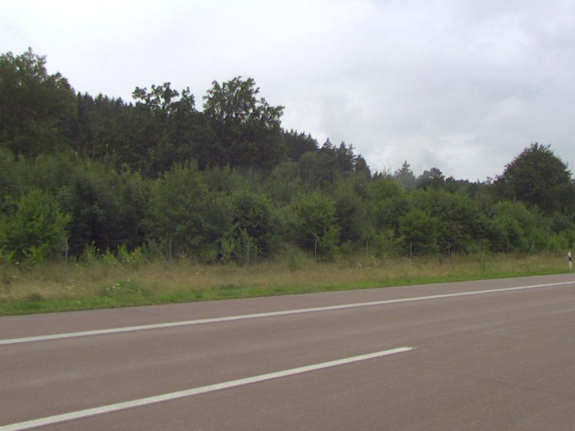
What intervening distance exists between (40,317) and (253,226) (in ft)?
83.0

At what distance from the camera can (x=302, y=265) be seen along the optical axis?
3223 centimetres

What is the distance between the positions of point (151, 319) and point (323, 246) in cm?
2895

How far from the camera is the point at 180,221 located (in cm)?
3469

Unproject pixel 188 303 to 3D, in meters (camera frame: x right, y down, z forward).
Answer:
(-2.29, 1.96, 12.92)

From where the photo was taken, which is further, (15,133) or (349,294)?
(15,133)

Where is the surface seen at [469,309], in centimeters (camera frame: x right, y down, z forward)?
(398, 199, 1281)

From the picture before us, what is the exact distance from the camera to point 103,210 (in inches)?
1317

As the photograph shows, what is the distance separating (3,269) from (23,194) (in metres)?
7.61

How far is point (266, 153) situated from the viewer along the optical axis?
73331 millimetres

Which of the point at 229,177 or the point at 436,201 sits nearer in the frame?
the point at 229,177

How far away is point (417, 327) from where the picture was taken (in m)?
9.96

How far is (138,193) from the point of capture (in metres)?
34.6

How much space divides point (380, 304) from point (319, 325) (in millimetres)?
3961

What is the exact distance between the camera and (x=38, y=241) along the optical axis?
2590cm

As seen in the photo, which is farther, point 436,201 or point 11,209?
point 436,201

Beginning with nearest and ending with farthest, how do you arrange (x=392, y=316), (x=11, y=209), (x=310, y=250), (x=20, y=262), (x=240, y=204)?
(x=392, y=316) < (x=20, y=262) < (x=11, y=209) < (x=240, y=204) < (x=310, y=250)

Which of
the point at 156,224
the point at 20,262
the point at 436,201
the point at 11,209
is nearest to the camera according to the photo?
the point at 20,262

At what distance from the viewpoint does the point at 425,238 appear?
149 ft

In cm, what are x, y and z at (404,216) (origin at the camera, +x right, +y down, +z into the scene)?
(900, 6, 4541)

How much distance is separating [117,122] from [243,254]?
1572 inches

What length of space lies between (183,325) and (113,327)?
1182 mm

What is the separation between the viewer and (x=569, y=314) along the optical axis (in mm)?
11985
